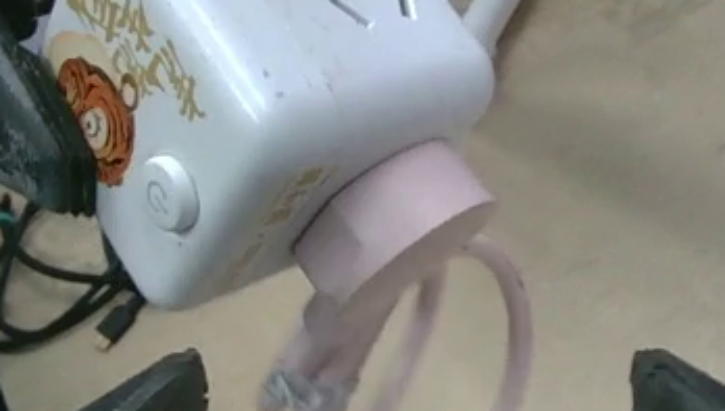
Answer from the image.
Prompt: What distance is the point at (x=659, y=249) from the camera at in millimeters?
Response: 412mm

Prompt: Any idea how far the point at (x=571, y=138) is from the point at (x=173, y=253) in millimeters?
Response: 359mm

Prompt: what's the real distance the point at (x=446, y=328) to the point at (x=659, y=249)
Answer in millimeters.
Response: 107mm

Prompt: Which is farther from the spot the photo was taken from, the point at (x=298, y=174) or the point at (x=446, y=328)?
Response: the point at (x=446, y=328)

Prompt: How long would a straight line from the point at (x=298, y=220) to the point at (x=494, y=111) be in millimeters?
Response: 378mm

Prompt: How much distance separates the camera from the point at (x=298, y=220) in millimeters?
Response: 153mm

Prompt: Need depth of the point at (x=494, y=111) from the camera. Answer in millimeters.
Response: 517mm

Prompt: How far is the point at (x=571, y=138) from where the picture was taken in millimeters?
Response: 479mm

